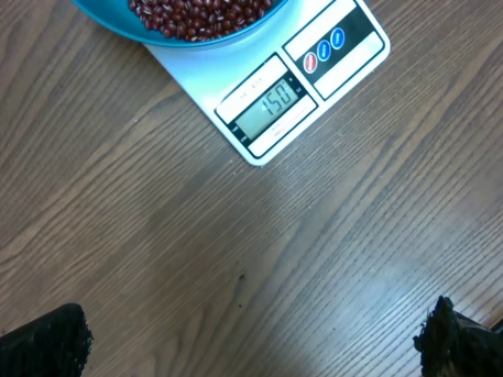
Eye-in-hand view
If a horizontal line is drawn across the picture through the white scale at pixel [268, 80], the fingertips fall below it.
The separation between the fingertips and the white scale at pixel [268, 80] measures 22.9 cm.
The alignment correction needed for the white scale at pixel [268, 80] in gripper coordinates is 0.4 cm to the right and 3.1 cm up.
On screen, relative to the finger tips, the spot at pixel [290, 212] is higher.
